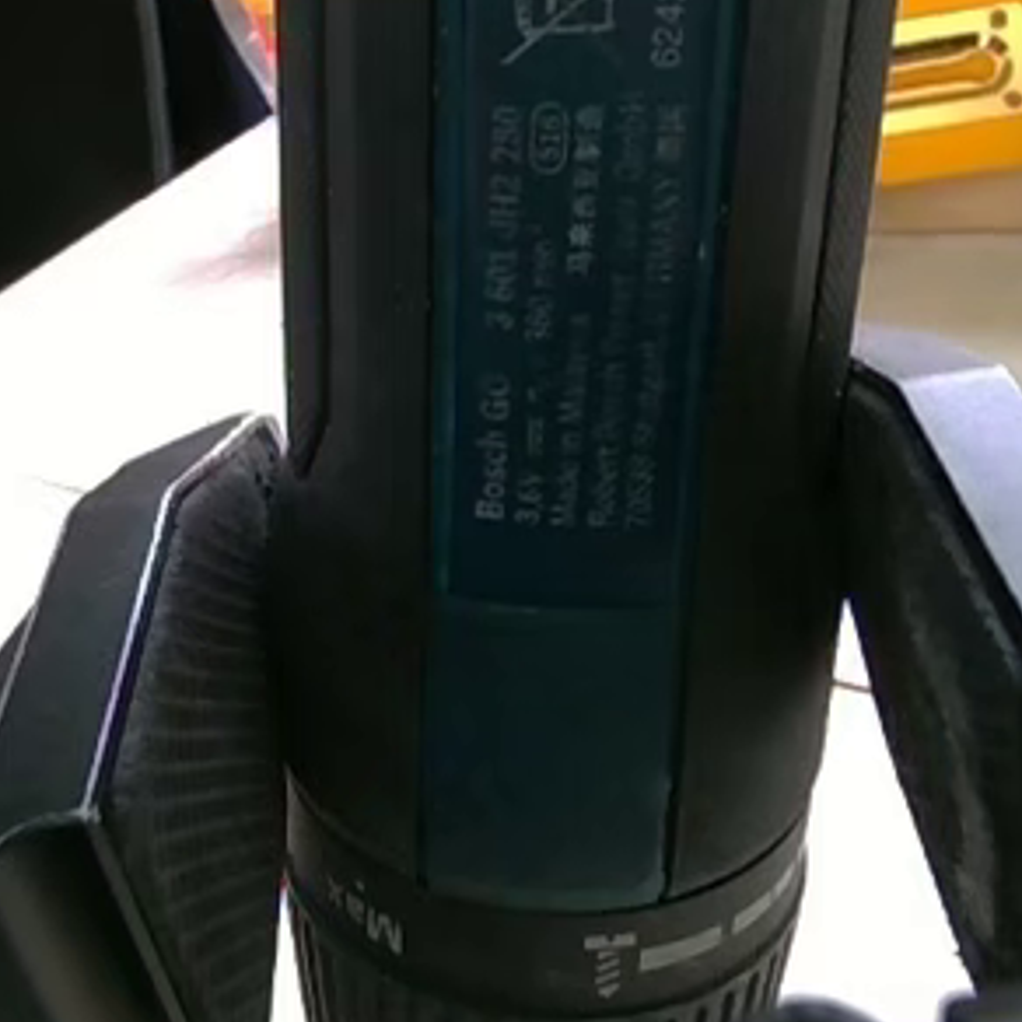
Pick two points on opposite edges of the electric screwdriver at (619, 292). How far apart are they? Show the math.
Actual size ~ 3.2 cm
Edges: (285, 292), (855, 292)
Size in pixels = 855 - 285 = 570 px
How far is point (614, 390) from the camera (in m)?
0.073
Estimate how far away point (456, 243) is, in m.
0.071
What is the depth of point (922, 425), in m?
0.073
